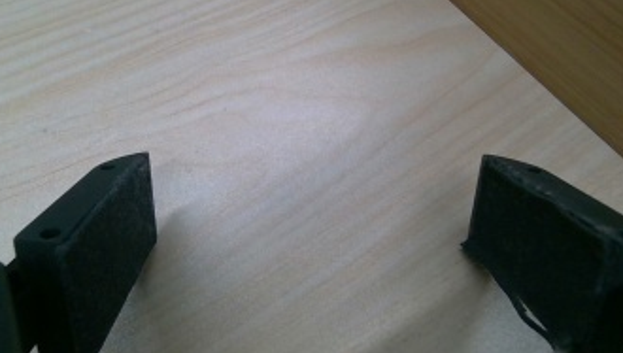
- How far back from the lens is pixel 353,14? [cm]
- Pixel 353,14 sits about 13.7 cm away.
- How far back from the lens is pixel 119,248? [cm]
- Pixel 119,248 sits about 7.4 cm away.
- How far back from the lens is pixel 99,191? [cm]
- Pixel 99,191 sits about 7.0 cm away.
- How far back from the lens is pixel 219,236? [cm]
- Pixel 219,236 sits about 10.1 cm away.
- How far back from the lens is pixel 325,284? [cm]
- Pixel 325,284 sits about 9.7 cm away.
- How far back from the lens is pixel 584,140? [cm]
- Pixel 584,140 sits about 12.0 cm away.
